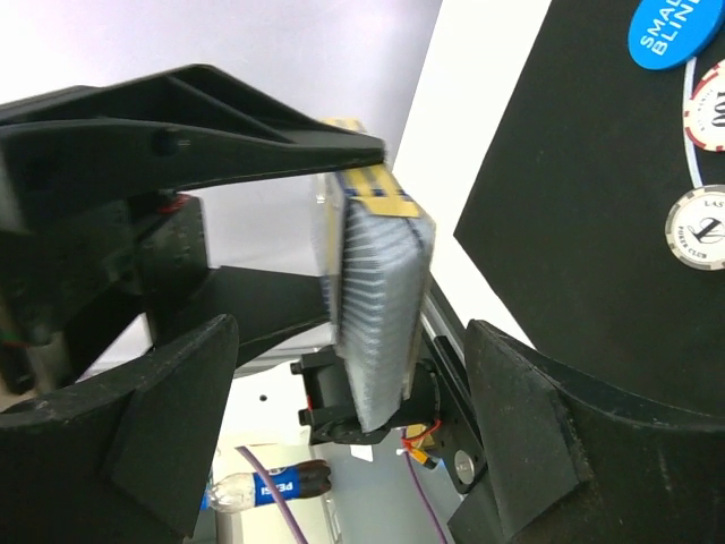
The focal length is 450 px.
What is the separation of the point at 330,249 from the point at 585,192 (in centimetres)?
21.3

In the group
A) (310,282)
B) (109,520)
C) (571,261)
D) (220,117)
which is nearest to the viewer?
(109,520)

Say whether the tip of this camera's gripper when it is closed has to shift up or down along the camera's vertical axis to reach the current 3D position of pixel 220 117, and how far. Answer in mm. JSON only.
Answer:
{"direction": "up", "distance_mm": 72}

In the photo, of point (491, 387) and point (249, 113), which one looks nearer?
point (491, 387)

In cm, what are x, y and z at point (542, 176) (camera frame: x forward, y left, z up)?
(33.5, -13.7, 7.1)

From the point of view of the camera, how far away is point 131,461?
78 mm

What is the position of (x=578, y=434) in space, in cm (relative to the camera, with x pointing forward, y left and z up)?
(7.4, -3.6, -2.7)

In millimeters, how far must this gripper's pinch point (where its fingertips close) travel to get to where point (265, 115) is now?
89

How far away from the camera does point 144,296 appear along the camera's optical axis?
0.17m

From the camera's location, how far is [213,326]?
0.422ft

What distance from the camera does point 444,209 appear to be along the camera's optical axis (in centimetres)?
46.3

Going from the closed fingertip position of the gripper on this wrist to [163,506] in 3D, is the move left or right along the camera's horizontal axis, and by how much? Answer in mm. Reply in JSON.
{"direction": "left", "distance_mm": 38}

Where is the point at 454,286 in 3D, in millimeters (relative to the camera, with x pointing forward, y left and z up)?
(450, -95, -16)

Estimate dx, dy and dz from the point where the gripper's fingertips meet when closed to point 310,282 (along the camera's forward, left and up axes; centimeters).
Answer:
(6.1, 2.0, 1.3)

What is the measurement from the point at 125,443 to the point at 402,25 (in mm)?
548

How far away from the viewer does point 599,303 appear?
0.29m

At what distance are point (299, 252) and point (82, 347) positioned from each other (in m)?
0.53

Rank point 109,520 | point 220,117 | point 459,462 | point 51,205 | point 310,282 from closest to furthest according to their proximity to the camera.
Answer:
1. point 109,520
2. point 51,205
3. point 220,117
4. point 310,282
5. point 459,462

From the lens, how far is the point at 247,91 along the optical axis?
17.0 cm

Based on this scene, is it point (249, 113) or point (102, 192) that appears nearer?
point (102, 192)

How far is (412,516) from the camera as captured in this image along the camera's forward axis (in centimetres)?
52.8

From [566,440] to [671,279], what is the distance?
21.6 cm

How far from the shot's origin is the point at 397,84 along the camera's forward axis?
0.56 metres

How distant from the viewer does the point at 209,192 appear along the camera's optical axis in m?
0.58

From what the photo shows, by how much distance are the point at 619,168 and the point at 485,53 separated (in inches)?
7.30

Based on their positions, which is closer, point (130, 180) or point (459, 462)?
point (130, 180)

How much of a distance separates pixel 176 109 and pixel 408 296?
10.7cm
